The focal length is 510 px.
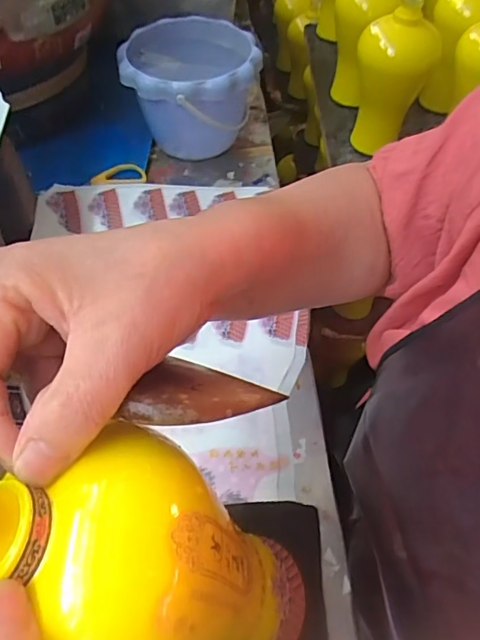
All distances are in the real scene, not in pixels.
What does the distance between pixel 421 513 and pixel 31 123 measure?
585 millimetres

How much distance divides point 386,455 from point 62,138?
555 mm

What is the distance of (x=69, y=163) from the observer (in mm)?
634

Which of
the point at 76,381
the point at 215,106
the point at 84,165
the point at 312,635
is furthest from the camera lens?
the point at 84,165

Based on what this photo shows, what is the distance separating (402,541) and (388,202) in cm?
19.9

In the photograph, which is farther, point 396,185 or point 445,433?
point 396,185

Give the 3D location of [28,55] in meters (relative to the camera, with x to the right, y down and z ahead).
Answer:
(-0.210, -0.262, 0.501)

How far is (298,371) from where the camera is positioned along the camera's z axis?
1.491ft

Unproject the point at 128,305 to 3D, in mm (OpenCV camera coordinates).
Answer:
(-39, -5, 178)

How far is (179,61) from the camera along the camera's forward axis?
633 mm

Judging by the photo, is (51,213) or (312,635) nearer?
(312,635)

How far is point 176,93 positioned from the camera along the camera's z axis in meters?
0.530

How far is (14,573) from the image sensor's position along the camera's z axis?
152 millimetres

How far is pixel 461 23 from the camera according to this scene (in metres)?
0.774

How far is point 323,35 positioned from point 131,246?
100.2 centimetres

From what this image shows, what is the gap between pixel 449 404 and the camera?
231mm

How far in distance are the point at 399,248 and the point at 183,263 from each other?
0.178 meters

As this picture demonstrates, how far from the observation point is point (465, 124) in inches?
10.91

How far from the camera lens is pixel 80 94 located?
63.8 centimetres

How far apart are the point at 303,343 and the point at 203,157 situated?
0.299 metres

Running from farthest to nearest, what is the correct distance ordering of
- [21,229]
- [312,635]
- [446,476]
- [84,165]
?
1. [84,165]
2. [21,229]
3. [312,635]
4. [446,476]

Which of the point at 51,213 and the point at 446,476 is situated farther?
the point at 51,213

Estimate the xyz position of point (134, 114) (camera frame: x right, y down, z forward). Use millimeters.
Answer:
(-138, -269, 662)
